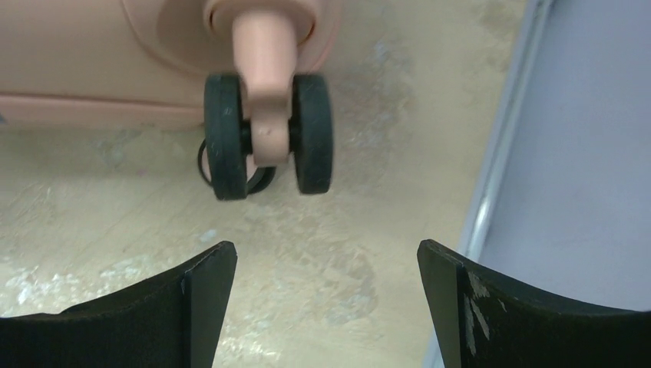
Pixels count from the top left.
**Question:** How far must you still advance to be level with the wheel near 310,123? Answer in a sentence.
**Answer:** Looking down the gripper's axis, the fingertips are behind the wheel near 310,123 by 0.029 metres.

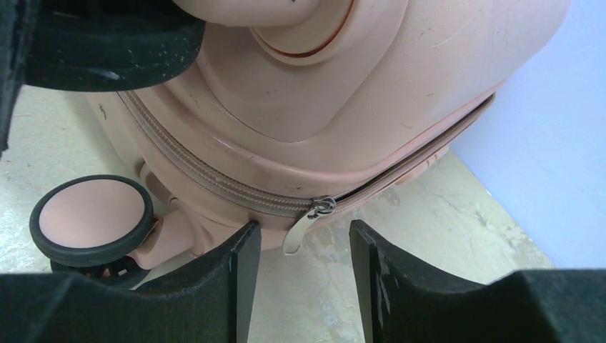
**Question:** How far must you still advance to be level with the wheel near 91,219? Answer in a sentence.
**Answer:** Looking down the gripper's axis, the fingertips are behind the wheel near 91,219 by 0.009 metres.

